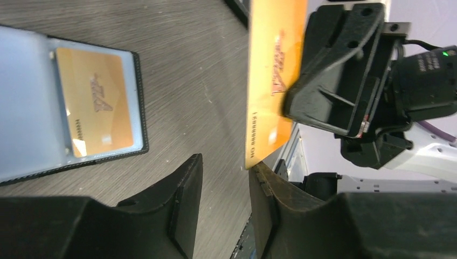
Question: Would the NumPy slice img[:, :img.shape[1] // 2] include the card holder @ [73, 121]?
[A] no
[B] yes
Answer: B

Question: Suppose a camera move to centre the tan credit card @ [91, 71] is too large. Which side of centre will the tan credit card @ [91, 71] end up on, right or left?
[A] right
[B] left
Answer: A

